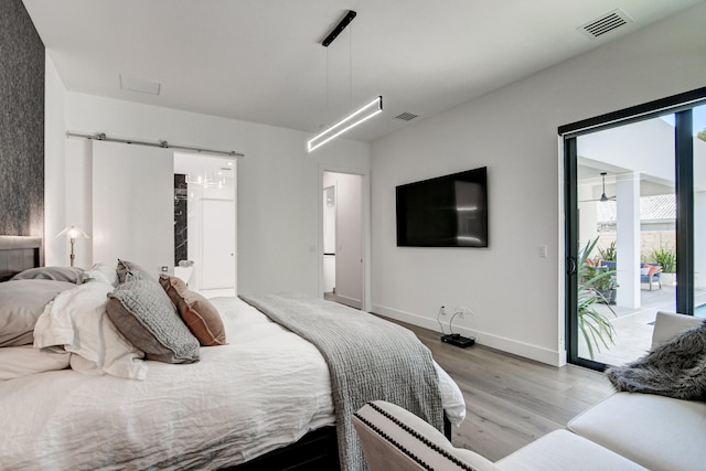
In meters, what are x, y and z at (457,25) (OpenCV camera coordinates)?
(0.79, -1.58, 2.54)

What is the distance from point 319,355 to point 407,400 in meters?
0.50

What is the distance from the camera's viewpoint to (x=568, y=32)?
2.63m

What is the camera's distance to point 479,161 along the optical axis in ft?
12.8

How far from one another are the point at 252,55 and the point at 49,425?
9.37 feet

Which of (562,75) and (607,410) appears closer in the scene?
(607,410)

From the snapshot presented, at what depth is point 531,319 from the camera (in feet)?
11.1

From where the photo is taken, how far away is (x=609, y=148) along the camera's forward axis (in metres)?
3.06

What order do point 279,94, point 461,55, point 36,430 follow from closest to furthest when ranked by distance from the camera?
point 36,430 < point 461,55 < point 279,94

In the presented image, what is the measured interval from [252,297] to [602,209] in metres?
3.28

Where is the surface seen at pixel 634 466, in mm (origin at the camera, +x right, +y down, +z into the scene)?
(968, 792, 1157)

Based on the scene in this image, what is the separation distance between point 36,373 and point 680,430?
8.27 ft

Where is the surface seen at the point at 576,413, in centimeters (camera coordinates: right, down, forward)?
(152, 121, 229)

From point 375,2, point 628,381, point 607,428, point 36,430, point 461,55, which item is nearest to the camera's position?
point 36,430

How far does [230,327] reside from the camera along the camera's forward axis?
6.77 feet

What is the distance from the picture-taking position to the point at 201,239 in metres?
7.71

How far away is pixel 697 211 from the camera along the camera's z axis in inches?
97.2

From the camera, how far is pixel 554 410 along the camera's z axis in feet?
7.66

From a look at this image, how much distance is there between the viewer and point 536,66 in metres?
3.18

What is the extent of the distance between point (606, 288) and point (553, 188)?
1041 millimetres

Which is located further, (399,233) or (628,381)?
(399,233)

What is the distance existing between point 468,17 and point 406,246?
3.03m
